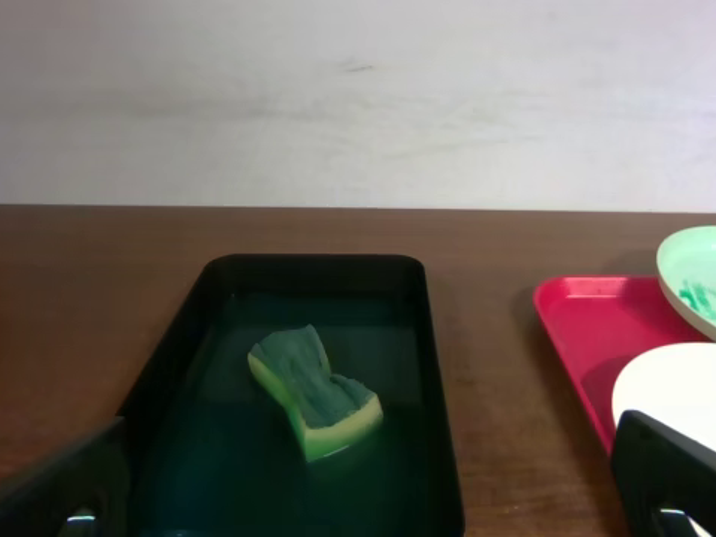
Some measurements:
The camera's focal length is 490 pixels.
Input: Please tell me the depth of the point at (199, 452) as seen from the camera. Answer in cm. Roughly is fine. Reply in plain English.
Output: Relative to the camera, the point at (199, 452) sits at a depth of 30 centimetres.
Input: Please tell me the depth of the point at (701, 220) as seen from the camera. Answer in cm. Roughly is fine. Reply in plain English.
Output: From where the picture was taken, the point at (701, 220) is about 58 centimetres away.
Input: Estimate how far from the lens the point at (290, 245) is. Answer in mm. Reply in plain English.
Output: In this image, the depth of the point at (290, 245) is roughly 534 millimetres.
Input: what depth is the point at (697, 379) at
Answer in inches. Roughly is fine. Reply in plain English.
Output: In this image, the depth of the point at (697, 379) is roughly 13 inches.
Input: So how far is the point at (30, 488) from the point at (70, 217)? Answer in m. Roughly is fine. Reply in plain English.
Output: The point at (30, 488) and the point at (70, 217) are 0.63 metres apart.
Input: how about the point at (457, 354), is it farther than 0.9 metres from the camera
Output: No
